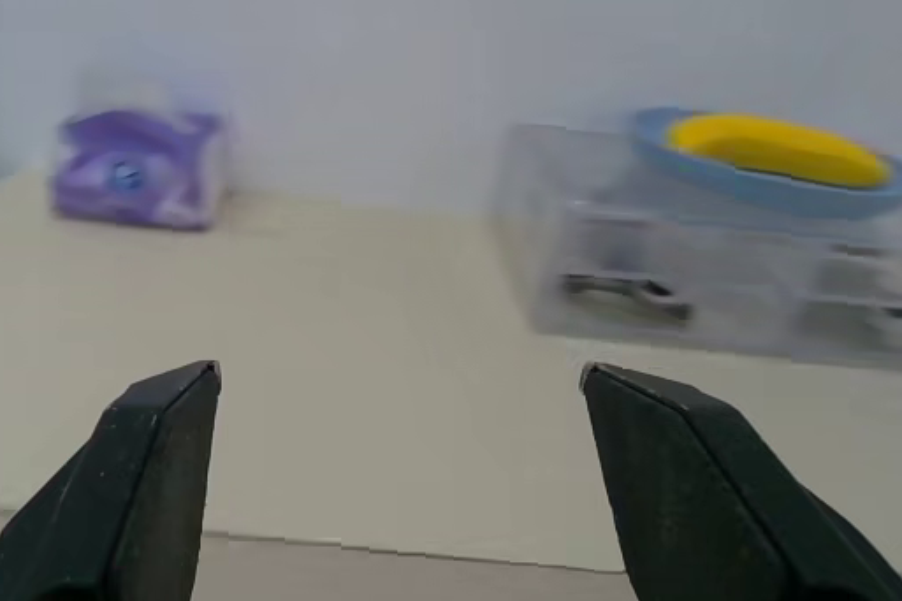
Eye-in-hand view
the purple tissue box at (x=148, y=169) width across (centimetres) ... 9.3
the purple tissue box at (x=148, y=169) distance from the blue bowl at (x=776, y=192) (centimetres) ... 45.6
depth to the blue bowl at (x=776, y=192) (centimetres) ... 45.8
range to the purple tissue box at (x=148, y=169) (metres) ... 0.562
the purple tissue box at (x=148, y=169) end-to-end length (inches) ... 5.3
